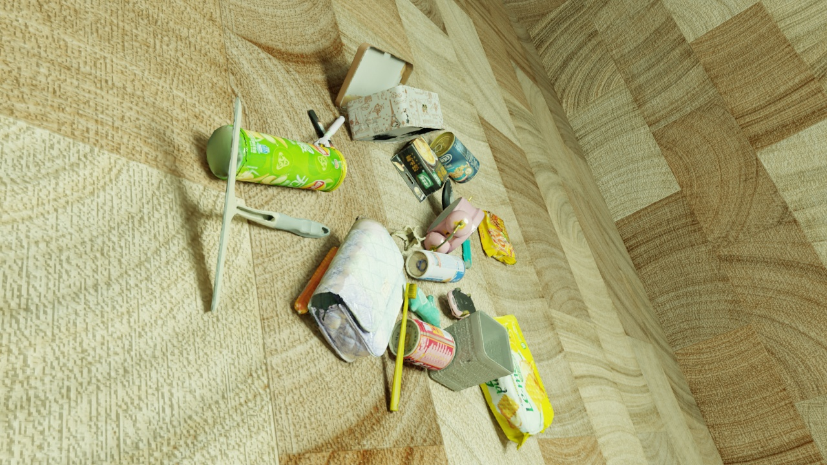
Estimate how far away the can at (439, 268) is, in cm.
109.5
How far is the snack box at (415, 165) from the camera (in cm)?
126.6
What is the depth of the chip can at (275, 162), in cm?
83.9
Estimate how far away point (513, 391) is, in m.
1.076
